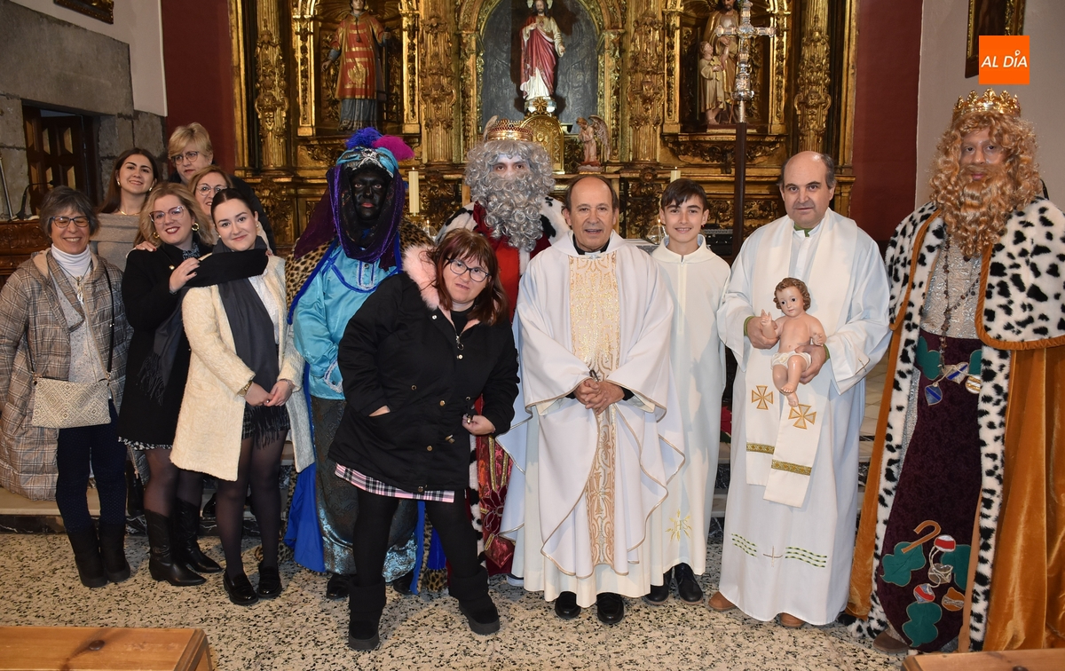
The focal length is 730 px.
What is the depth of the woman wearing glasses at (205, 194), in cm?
369.7
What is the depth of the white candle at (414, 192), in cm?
481.2
